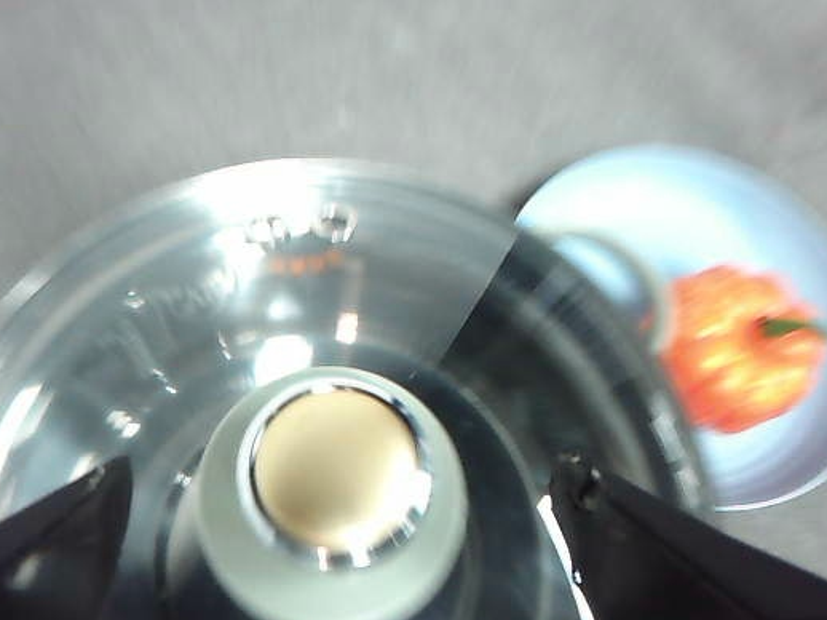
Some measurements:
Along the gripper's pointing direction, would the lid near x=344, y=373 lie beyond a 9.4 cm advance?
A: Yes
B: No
B
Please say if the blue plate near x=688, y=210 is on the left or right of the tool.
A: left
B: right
B
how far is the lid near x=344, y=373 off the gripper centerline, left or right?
Left 0.1 cm
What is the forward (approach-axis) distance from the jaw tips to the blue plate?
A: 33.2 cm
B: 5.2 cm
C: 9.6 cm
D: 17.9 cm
A
